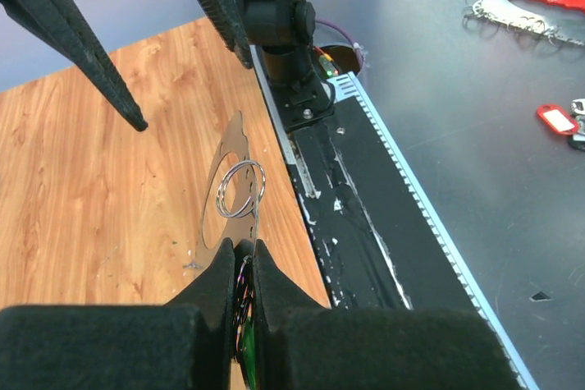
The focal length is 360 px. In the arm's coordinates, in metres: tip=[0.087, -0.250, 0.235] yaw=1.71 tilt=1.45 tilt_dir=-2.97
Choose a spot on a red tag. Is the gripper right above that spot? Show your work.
Red tag: at (551, 114)
Spot straight below the gripper: (313, 347)
Error right in the picture: about 0.281 m
Error up in the picture: about 0.228 m
Picture right, in the arm's axes = (cos(yaw), sin(yaw)) = (cos(1.71), sin(1.71)) = (-0.139, 0.990)
Picture up, in the arm's axes = (-sin(yaw), cos(yaw)) = (-0.990, -0.139)
Move = error right * picture right + error up * picture up = 0.281 * (-0.139, 0.990) + 0.228 * (-0.990, -0.139) = (-0.265, 0.246) m
New position = tip + move = (0.087, -0.250) + (-0.265, 0.246) = (-0.178, -0.004) m
Distance to move = sqrt((-0.265)^2 + 0.246^2) = 0.362 m
Lined up (within 0.02 m)? 0.362 >= 0.02, so no
